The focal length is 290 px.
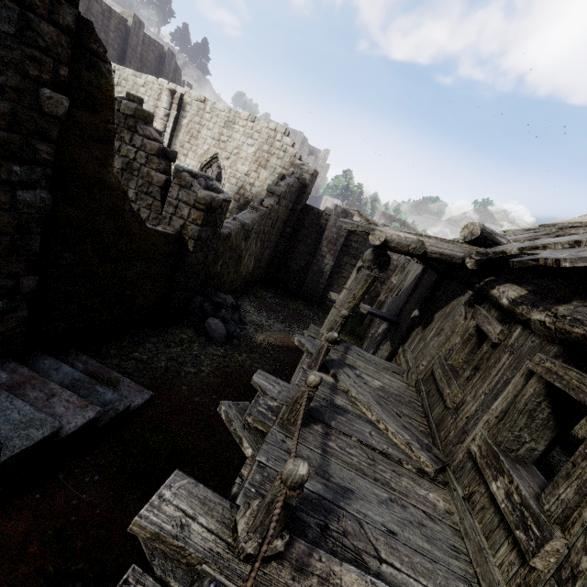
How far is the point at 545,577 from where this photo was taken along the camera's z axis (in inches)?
88.9

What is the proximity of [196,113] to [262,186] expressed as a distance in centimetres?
633

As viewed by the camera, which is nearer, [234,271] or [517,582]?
[517,582]

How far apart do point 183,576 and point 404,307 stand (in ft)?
32.8

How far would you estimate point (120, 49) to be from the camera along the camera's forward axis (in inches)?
945

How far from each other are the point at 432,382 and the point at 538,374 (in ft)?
8.73

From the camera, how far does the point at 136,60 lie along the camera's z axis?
2522cm

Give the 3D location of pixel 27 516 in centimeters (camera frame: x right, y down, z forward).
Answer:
(-342, 288, 378)

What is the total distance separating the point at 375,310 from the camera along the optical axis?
35.9 feet

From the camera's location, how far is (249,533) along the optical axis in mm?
2244

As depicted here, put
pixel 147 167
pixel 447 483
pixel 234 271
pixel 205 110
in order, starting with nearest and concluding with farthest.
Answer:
pixel 447 483 < pixel 147 167 < pixel 234 271 < pixel 205 110

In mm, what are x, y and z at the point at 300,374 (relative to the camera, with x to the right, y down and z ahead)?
(115, 1355, 4898)

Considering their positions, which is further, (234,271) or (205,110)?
(205,110)

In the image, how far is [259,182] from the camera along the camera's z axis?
1800 cm

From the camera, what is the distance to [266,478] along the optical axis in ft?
9.48

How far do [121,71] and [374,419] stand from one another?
996 inches

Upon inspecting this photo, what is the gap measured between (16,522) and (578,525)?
5.93m

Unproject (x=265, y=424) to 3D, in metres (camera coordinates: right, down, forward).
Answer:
(-0.34, 1.60, 3.59)

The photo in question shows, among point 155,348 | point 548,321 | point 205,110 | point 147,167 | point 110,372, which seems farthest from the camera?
point 205,110

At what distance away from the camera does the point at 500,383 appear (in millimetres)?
3852

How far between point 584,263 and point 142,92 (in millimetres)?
24202

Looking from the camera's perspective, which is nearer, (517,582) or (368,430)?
(517,582)

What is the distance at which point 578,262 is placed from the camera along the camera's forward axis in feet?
9.72
